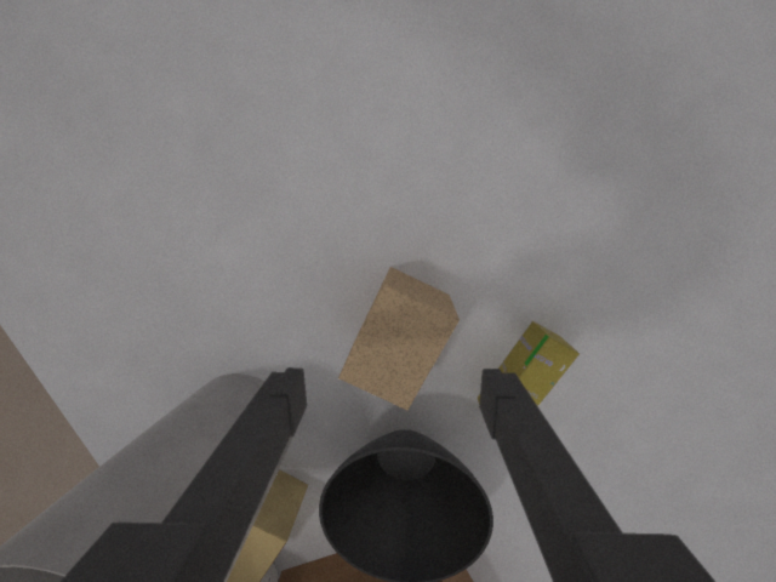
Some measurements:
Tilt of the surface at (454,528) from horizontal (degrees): 61
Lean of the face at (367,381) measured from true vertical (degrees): 90
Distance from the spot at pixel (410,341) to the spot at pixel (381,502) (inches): 7.2
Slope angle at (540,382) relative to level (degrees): 0
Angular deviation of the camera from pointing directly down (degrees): 16
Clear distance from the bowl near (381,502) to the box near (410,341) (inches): 1.0
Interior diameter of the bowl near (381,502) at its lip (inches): 4.9
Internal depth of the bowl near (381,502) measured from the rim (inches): 2.5
